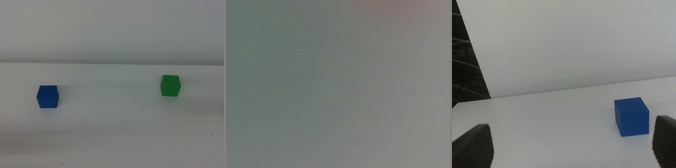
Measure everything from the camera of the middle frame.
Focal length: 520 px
Tell me if pixel (394, 0) is beyond 0.6 m from the camera.
(A) No
(B) Yes

A

Tell me if pixel (381, 155) is beyond 0.5 m from the camera.
(A) No
(B) Yes

A

Tell me if pixel (448, 39) is beyond 0.2 m from the camera.
(A) No
(B) Yes

B

Tell me if pixel (313, 149) is beyond 0.23 m from the camera.
(A) No
(B) Yes

B

Tell me if pixel (424, 35) is beyond 0.5 m from the camera.
(A) No
(B) Yes

A

Tell me if pixel (380, 25) is beyond 0.2 m from the camera.
(A) No
(B) Yes

B

Tell me how far into the scene pixel (447, 154) sits, measured from the camera.
(A) 0.337 m
(B) 1.515 m
(C) 0.714 m

A

What is the true 3D distance from pixel (448, 39) to pixel (313, 149)?
(A) 0.249 m
(B) 0.165 m
(C) 0.109 m

C

